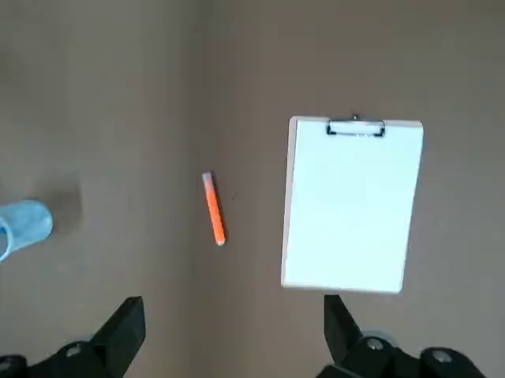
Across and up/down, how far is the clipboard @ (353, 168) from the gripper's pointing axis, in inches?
7.0 to the right, 1.9 up

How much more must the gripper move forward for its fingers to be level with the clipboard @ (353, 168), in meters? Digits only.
0.380

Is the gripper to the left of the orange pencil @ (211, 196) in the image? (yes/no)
no

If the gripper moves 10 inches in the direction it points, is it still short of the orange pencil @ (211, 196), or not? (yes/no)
yes

